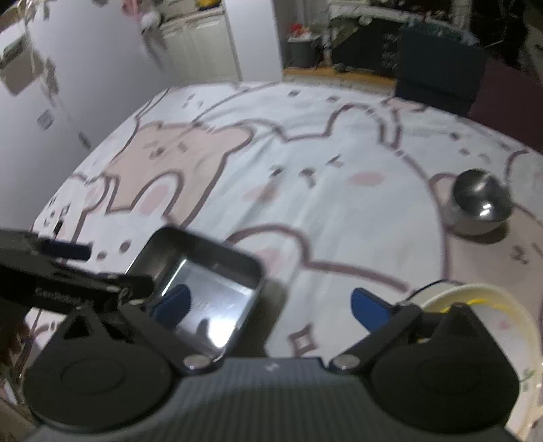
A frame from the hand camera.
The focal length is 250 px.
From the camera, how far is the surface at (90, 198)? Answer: About 39.0 centimetres.
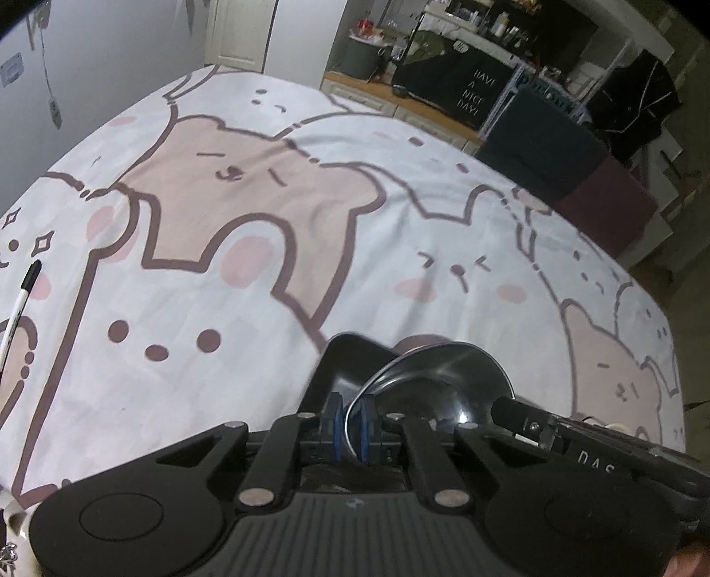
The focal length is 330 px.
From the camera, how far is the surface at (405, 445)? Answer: About 9.0 centimetres.
